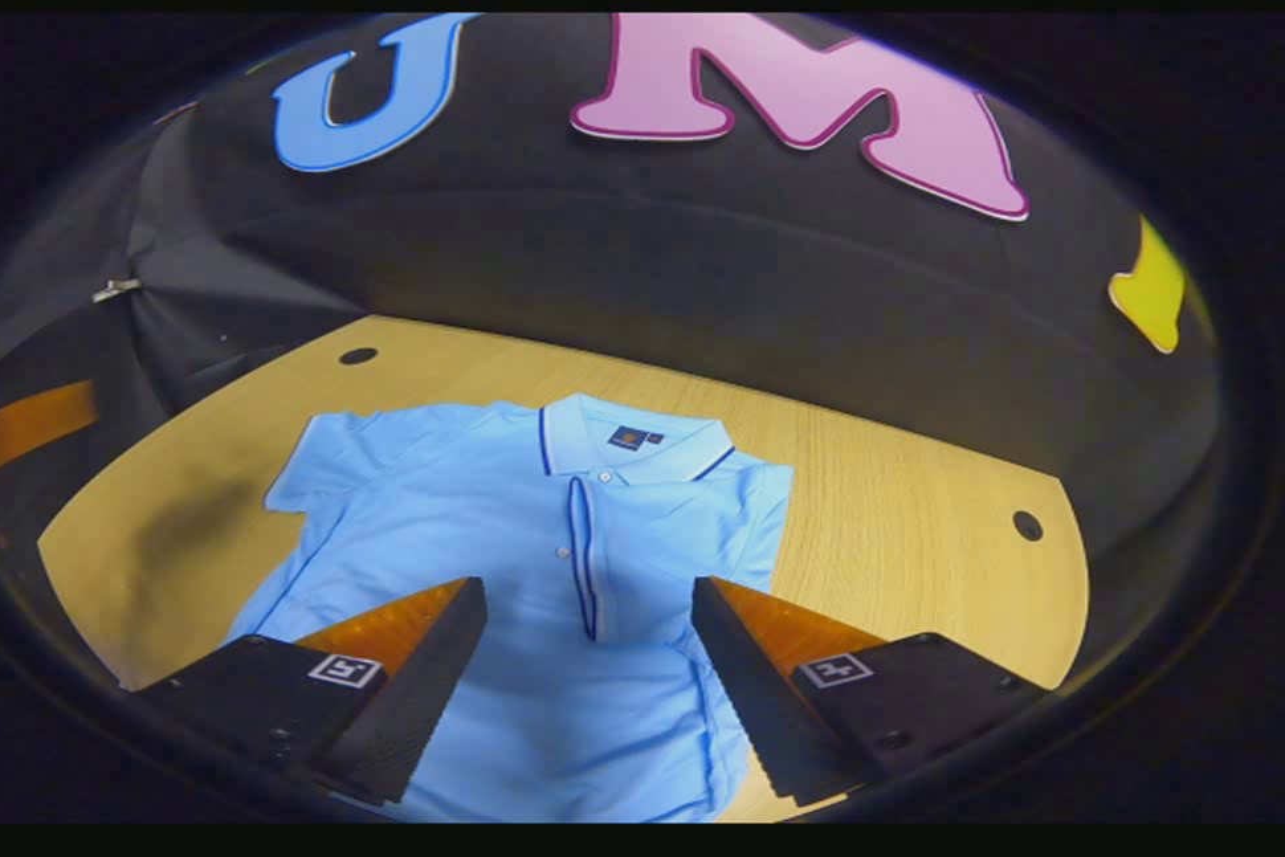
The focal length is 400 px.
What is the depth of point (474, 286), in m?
0.48
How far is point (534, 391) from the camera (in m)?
0.43
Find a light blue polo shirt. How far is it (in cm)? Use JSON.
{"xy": [590, 501], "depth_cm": 29.7}
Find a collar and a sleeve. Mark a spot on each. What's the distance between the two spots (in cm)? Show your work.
Collar: at (696, 448), depth ≈ 35.6 cm
Sleeve: at (354, 448), depth ≈ 33.6 cm
Difference across the image ≈ 32.2 cm
Depth difference = 35.6 - 33.6 = 2.0 cm
Distance = √(difference across the image² + depth difference²) = √(32.2² + 2.0²) = 32.3 cm
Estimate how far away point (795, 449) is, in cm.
38.2
